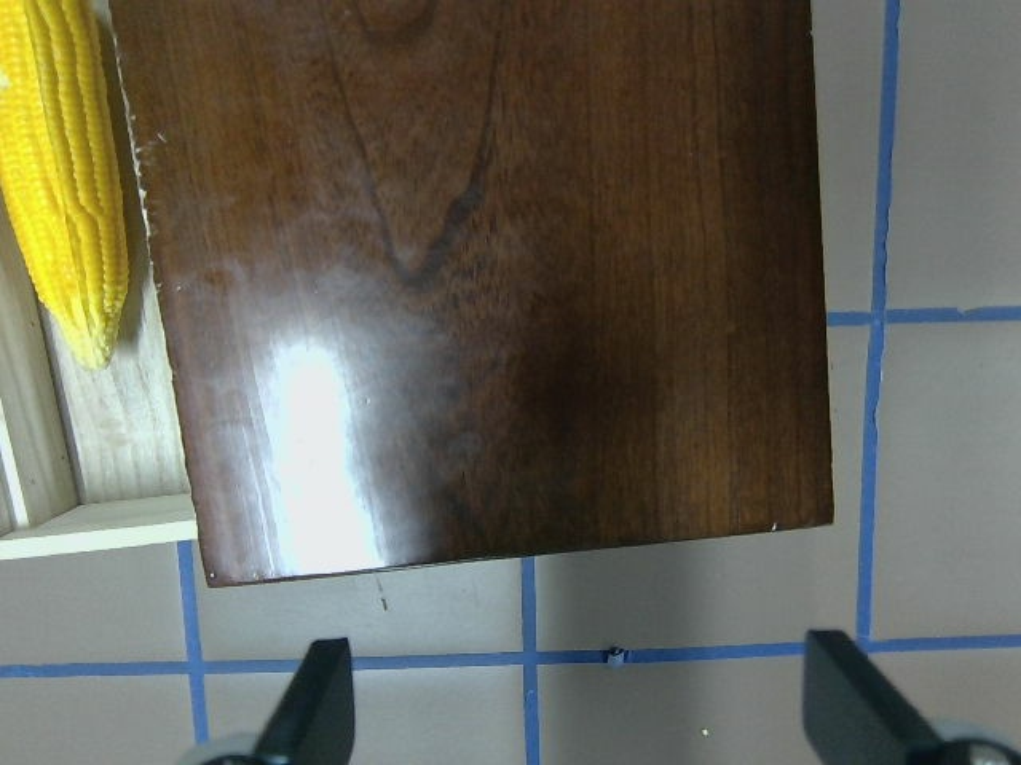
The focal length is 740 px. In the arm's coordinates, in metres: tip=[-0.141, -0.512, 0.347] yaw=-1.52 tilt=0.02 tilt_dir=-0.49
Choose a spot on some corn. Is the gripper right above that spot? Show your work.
Corn: pixel (72, 174)
Going straight down, the gripper lands at: (544, 495)
Offset right in the picture ≈ -0.204 m
Offset up in the picture ≈ 0.140 m
Picture right, in the arm's axes = (cos(yaw), sin(yaw)) = (cos(-1.52), sin(-1.52)) = (0.051, -0.999)
Picture up, in the arm's axes = (-sin(yaw), cos(yaw)) = (0.999, 0.051)
Move = offset right × picture right + offset up × picture up = -0.204 × (0.051, -0.999) + 0.140 × (0.999, 0.051) = (0.129, 0.211) m
Goal = tip + move = (-0.141, -0.512) + (0.129, 0.211) = (-0.012, -0.301) m
Length of the move = √(0.129² + 0.211²) = 0.247 m
Lined up (within 0.02 m)? 0.247 ≥ 0.02, so no
